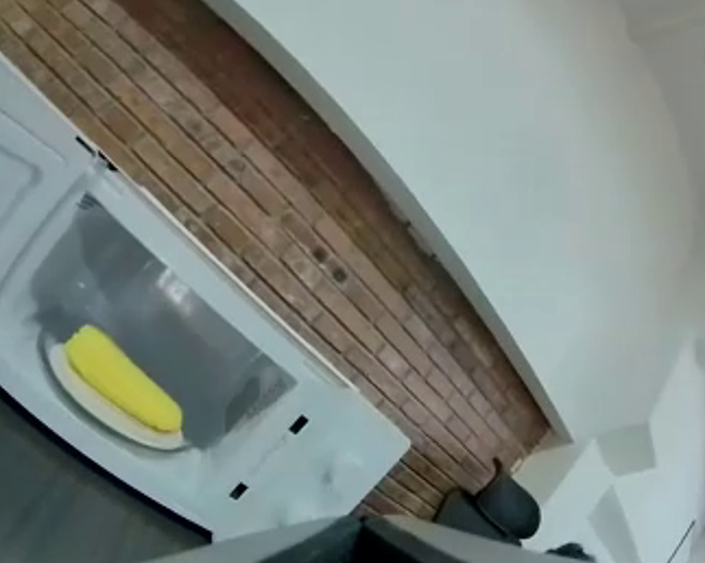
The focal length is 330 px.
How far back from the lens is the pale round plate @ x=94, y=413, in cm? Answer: 25.9 centimeters.
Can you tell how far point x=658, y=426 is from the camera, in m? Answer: 1.097 meters.
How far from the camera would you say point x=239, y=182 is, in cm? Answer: 75.8 centimeters.
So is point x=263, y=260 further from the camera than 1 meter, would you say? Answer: No.
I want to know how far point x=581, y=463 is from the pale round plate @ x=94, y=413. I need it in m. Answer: 1.503 meters.
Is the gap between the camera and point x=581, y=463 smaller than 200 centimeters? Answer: Yes.
